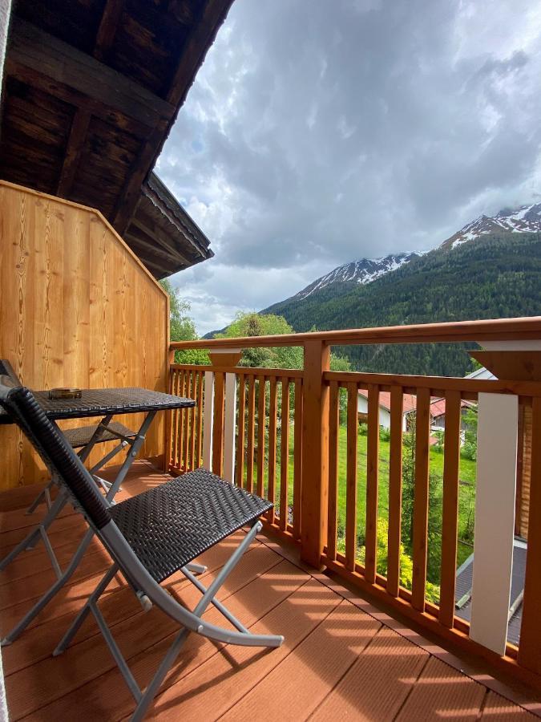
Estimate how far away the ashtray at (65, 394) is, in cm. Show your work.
Endpoints: (48, 394), (82, 393)
Real size ≈ 15.5 cm
Size in pixels = √((82 - 48)² + (394 - 393)²) = 34 px
Focal length ≈ 340 px
Depth = focal length × real size / size in pixels = 340 × 15.5 / 34 = 155.0 cm
